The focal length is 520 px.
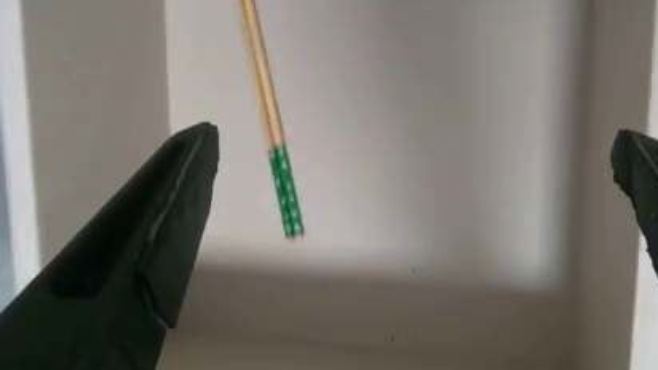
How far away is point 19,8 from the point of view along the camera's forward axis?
0.296 m

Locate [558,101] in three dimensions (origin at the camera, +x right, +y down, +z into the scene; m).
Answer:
(0.171, -0.063, 0.372)

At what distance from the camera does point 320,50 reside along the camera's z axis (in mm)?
414

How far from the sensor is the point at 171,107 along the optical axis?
0.444 meters

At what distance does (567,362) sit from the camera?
1.285 feet

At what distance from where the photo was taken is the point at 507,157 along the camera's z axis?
0.388 m

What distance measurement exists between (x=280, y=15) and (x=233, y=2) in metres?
0.040

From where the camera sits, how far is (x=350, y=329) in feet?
1.446

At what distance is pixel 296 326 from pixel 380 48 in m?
0.240

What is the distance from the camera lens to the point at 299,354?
43.0 centimetres

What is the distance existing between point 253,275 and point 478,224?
0.193m

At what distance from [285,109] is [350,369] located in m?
0.210

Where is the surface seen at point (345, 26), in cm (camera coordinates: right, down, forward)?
(1.4, -12.5, 40.6)

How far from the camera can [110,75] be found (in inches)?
14.60

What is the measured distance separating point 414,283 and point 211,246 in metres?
0.175

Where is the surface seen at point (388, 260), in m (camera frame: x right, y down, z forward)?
(0.050, 0.061, 0.425)

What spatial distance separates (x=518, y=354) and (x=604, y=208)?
0.154 meters

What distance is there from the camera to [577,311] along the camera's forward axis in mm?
383
